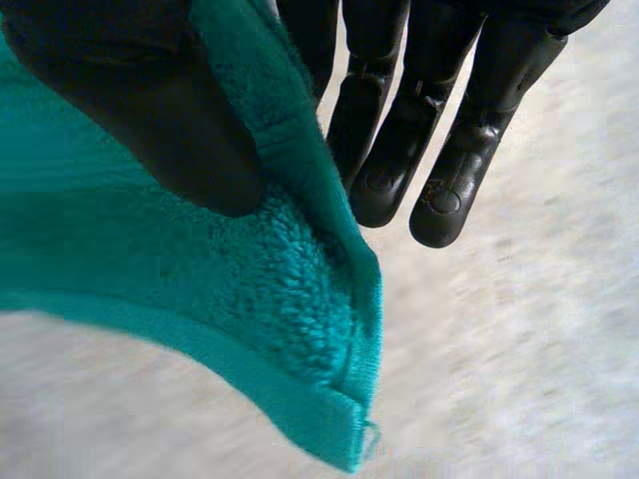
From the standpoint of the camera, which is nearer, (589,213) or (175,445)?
(175,445)

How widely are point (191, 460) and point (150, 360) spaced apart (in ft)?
0.43

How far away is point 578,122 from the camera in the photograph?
567 millimetres

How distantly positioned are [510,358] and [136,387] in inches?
20.20

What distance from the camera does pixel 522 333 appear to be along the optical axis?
1.896ft

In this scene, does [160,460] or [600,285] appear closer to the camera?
[160,460]

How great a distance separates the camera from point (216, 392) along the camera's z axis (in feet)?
1.59

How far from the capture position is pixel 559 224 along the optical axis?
22.67 inches

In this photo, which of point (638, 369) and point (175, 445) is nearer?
point (175, 445)

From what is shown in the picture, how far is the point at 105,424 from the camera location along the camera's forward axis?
0.45 m

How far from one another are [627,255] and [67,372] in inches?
30.95

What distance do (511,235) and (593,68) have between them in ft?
0.88

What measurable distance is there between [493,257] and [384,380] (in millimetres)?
233

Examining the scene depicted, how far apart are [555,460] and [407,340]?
1.060 ft

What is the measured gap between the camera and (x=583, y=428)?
607 millimetres

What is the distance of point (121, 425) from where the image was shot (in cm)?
45.5

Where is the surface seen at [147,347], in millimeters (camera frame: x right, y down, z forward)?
(-202, 133, 468)

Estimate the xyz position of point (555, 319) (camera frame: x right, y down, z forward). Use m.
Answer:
(0.360, 0.126, 0.586)

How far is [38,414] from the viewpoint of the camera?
1.421 feet

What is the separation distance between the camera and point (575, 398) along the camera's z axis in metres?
0.60

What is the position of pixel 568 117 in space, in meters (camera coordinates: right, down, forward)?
(0.366, -0.173, 0.564)
